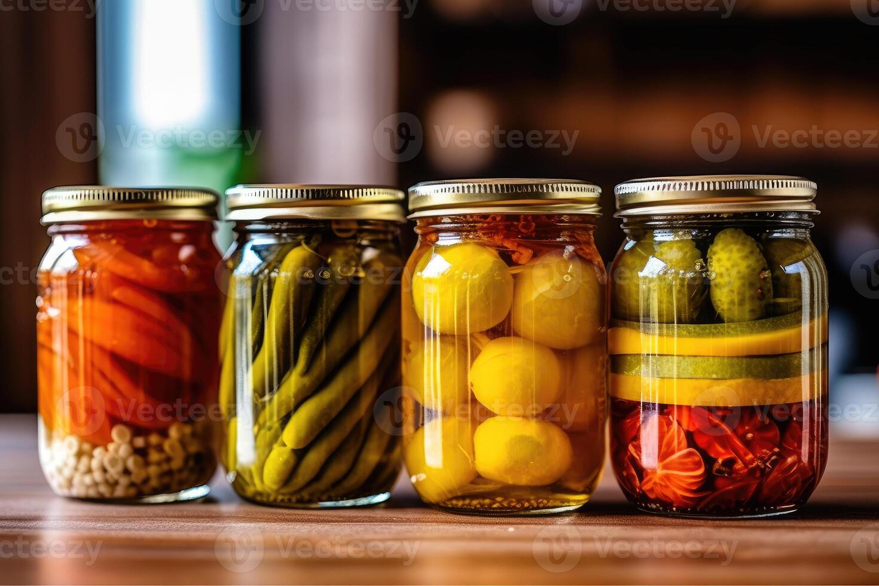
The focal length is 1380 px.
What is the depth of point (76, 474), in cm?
56.4
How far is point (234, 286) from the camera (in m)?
0.558
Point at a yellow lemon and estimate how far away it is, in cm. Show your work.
Position in the image: (461, 289)
Edges: (412, 290), (512, 287)
Size in the image = √((512 − 412)² + (290 − 287)²) = 100 px
Actual size ≈ 3.8 cm
Depth = focal length × actual size ÷ size in the image = 1380 × 3.8 ÷ 100 = 52.4 cm
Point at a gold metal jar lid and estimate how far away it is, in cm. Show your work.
Position in the image: (714, 194)
Edges: (617, 198), (815, 192)
Size in the image = √((815 − 617)² + (198 − 192)²) = 198 px
Actual size ≈ 7.4 cm
Depth = focal length × actual size ÷ size in the image = 1380 × 7.4 ÷ 198 = 51.6 cm
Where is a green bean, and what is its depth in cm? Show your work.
Position in the image: (332, 344)
Edges: (263, 421), (390, 256)
Size in the image = √((390 − 263)² + (421 − 256)²) = 208 px
Actual size ≈ 8.2 cm
Depth = focal length × actual size ÷ size in the image = 1380 × 8.2 ÷ 208 = 54.4 cm
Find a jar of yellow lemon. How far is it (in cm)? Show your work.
Position in the image: (504, 345)
Edges: (504, 179), (504, 511)
Size in the image = 511 − 179 = 332 px
Actual size ≈ 12.7 cm
Depth = focal length × actual size ÷ size in the image = 1380 × 12.7 ÷ 332 = 52.8 cm
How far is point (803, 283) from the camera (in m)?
0.514
